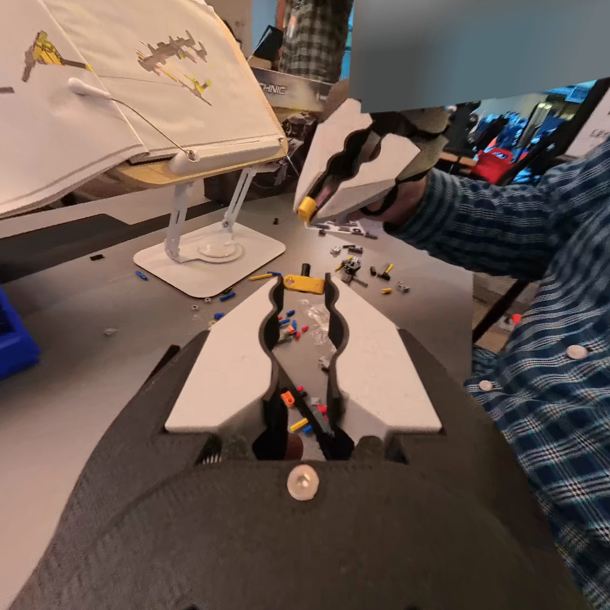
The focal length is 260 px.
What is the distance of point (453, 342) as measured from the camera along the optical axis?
38.2 cm

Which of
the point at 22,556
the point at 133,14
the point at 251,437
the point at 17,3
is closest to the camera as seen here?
the point at 251,437

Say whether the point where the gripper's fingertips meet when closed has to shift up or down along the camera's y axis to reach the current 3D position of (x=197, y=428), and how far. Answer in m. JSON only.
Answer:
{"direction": "down", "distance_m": 0.046}

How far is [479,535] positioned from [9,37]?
37.0cm

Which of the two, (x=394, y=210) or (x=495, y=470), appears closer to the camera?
(x=495, y=470)

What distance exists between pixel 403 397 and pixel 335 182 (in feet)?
0.537

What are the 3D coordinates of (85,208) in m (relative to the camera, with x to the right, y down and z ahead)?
(-0.433, -0.190, 0.504)

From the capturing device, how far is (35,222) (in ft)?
1.443

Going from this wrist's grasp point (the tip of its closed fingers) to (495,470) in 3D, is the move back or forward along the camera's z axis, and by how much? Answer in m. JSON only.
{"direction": "back", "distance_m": 0.097}

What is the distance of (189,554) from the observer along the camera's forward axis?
0.041 meters

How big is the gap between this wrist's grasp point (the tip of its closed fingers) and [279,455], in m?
0.165

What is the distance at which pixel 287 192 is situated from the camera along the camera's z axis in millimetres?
763

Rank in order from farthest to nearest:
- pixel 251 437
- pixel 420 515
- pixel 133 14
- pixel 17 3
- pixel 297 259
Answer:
1. pixel 297 259
2. pixel 133 14
3. pixel 17 3
4. pixel 251 437
5. pixel 420 515

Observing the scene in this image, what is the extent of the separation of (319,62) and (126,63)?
2.187m

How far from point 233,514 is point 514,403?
0.277 meters

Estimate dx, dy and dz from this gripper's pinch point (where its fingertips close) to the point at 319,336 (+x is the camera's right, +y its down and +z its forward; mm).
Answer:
(19, 59, 193)

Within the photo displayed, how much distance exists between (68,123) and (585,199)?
49.6cm

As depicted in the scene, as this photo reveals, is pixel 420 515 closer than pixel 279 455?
Yes

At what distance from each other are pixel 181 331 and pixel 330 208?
25.0cm

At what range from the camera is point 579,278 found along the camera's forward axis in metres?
0.236

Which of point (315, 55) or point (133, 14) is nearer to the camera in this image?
point (133, 14)

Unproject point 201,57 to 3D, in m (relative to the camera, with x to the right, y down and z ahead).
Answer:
(-0.135, -0.323, 0.334)

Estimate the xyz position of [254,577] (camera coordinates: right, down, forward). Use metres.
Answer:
(-0.008, 0.041, 0.039)

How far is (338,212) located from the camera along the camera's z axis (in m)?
0.157

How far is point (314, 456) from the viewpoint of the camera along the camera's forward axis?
0.765ft

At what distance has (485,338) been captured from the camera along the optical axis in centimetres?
151.0

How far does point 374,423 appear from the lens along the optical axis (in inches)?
2.52
